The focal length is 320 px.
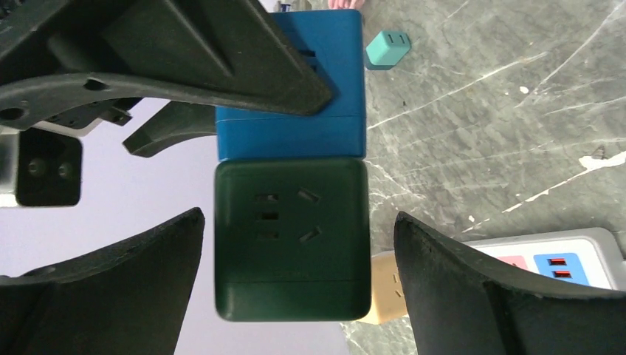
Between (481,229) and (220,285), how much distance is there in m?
0.32

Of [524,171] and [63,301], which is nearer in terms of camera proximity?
[63,301]

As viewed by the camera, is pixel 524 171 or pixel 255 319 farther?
pixel 524 171

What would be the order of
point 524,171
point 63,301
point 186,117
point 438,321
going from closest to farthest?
point 63,301
point 438,321
point 186,117
point 524,171

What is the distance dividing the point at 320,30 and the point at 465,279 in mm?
98

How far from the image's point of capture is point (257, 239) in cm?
11.4

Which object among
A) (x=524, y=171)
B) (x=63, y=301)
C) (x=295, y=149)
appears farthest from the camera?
(x=524, y=171)

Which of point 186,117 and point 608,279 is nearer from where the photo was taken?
point 186,117

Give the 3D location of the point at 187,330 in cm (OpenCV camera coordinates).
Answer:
(-23.4, 28.3, 59.6)

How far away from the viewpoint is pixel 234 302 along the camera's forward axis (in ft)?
0.37

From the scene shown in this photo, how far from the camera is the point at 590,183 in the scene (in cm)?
25.0

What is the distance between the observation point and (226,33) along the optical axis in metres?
0.12

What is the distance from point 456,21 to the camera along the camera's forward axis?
12.85 inches

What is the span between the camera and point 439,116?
0.37 meters

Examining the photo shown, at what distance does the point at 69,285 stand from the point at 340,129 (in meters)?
0.09

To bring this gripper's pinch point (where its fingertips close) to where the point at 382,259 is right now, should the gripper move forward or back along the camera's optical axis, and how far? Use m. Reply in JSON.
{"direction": "forward", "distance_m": 0.157}

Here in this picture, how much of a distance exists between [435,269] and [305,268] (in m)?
0.04

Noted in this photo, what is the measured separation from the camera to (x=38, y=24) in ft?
0.34

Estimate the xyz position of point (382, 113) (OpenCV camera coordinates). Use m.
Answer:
(0.100, -0.093, 0.452)

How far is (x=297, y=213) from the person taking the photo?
0.374ft

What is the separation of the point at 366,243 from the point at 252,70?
7.4 cm

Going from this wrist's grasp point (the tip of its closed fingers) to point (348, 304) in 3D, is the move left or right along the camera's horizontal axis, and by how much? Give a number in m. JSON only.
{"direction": "right", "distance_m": 0.019}

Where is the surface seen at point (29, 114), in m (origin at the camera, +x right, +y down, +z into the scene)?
(-0.105, -0.024, 0.118)

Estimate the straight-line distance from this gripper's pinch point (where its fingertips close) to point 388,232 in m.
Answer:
0.36

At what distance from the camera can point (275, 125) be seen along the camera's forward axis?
0.393 feet

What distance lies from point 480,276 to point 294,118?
0.08m

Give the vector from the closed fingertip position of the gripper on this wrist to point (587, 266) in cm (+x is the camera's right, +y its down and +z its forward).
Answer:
(21.2, 4.8, 8.6)
